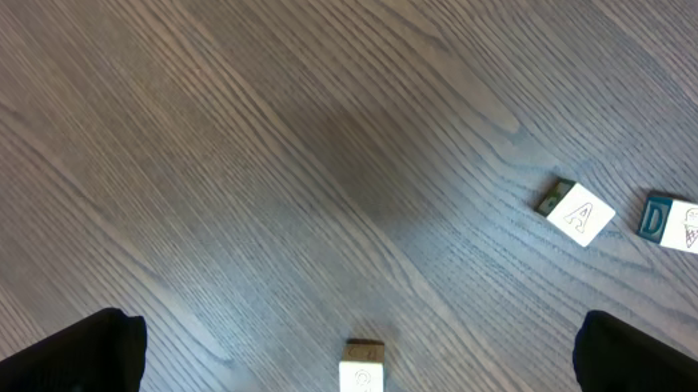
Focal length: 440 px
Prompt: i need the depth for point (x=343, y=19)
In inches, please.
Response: 12.2

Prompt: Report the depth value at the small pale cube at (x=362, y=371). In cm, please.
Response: 30.7

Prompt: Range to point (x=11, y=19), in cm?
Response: 34.7

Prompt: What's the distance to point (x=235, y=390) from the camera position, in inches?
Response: 14.0

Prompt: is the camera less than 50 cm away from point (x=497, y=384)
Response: Yes.

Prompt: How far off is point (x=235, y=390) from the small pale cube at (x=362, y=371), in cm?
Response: 11.9

